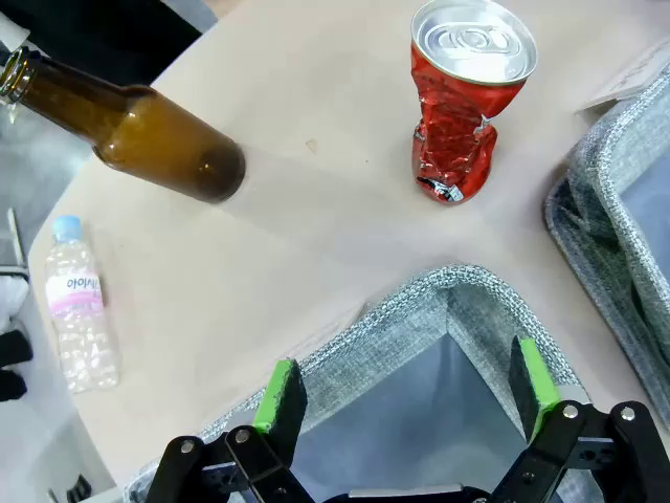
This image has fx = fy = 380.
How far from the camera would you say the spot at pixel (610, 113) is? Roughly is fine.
I'd estimate 16 cm.
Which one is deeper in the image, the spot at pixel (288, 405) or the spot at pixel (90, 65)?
I think the spot at pixel (90, 65).
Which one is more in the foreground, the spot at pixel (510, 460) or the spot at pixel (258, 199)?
The spot at pixel (510, 460), it seems.
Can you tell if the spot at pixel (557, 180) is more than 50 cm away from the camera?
No
